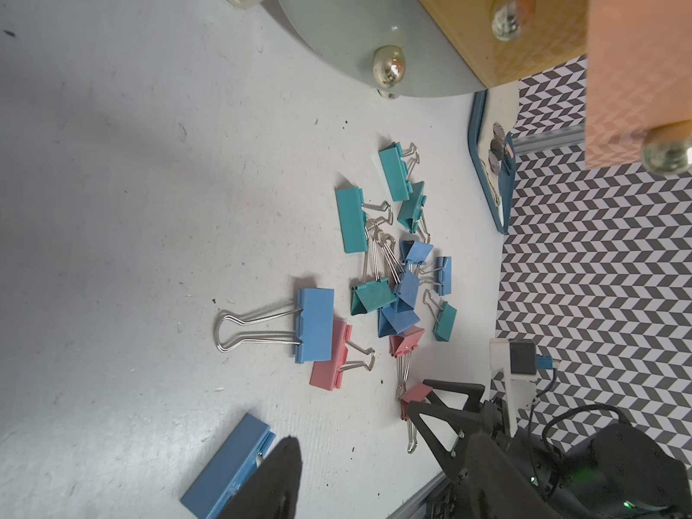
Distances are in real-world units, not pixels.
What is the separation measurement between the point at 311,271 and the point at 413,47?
0.533ft

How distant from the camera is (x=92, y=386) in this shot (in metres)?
0.133

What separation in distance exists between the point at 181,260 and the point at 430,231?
1.044ft

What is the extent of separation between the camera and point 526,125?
726 mm

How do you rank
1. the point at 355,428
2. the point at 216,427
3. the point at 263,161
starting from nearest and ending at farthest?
the point at 216,427
the point at 263,161
the point at 355,428

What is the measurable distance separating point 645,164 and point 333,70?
0.712ft

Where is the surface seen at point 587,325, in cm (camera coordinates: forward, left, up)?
(64.8, -57.6, -14.6)

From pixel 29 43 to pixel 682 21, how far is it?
20.2cm

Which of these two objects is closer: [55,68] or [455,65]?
[55,68]

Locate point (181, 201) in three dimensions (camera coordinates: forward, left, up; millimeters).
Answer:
(160, 85, 28)

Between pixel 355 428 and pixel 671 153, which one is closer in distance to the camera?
pixel 671 153

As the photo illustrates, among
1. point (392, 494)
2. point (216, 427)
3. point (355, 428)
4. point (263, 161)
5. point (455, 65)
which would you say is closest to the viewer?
point (216, 427)

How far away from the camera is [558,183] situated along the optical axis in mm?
736

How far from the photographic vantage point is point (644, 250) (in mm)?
604

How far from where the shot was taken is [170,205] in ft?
0.513

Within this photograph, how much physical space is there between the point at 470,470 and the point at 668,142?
5.97 inches

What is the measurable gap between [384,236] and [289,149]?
13.5 cm

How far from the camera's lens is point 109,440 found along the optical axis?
0.137m

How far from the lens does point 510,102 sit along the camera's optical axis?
1.996 ft

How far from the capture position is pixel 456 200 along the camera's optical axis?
475mm

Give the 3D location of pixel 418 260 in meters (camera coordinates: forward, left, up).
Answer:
(0.353, -0.091, -0.002)

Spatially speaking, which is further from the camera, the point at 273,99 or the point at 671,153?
the point at 273,99

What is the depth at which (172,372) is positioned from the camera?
0.512 feet
